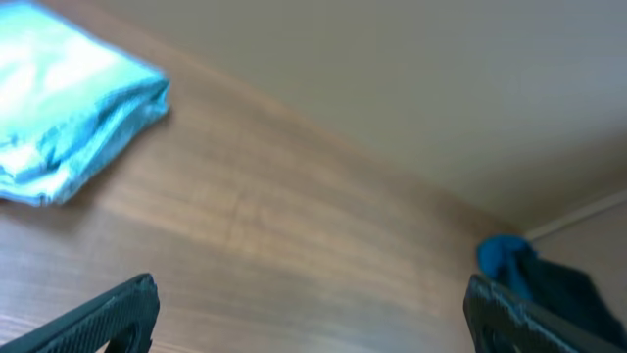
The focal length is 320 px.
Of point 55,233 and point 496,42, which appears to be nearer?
point 55,233

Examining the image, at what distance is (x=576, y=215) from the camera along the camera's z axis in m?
0.90

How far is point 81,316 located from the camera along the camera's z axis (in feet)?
0.22

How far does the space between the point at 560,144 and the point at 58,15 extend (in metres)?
1.03

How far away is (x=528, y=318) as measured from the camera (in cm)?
6.8

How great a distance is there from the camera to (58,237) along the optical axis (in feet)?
1.05

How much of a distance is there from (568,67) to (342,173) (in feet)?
1.56

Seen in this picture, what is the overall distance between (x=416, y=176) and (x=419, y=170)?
1.8 centimetres

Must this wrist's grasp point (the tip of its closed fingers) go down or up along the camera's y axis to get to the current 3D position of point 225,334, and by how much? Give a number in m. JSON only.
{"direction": "down", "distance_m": 0.141}

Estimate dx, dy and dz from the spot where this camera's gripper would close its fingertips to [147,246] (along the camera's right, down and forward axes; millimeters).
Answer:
(-190, 45, 267)

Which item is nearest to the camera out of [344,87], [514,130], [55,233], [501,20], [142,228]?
[55,233]

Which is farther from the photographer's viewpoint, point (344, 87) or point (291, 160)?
point (344, 87)

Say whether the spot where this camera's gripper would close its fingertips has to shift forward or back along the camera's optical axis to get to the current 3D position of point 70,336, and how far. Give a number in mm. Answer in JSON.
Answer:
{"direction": "back", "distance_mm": 33}

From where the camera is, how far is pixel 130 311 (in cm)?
8.1

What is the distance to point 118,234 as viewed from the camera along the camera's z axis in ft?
1.16

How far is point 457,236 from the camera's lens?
763 millimetres

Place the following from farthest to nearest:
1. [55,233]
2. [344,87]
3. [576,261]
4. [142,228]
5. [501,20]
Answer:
[576,261] → [344,87] → [501,20] → [142,228] → [55,233]

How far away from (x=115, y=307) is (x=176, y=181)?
38.7 centimetres

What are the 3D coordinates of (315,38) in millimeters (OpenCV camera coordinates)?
(3, -255, 584)

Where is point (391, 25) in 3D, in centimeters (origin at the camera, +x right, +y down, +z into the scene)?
(13.6, -26.8, 56.0)

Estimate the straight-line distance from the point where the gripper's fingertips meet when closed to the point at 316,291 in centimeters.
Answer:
37.8

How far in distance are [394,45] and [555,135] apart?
1.490ft

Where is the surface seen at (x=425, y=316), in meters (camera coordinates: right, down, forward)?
(0.190, 0.237, 0.541)

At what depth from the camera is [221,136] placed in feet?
1.75

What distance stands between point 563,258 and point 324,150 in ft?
2.52

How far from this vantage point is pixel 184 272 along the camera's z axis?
1.206 ft

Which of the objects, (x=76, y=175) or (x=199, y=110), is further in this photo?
(x=199, y=110)
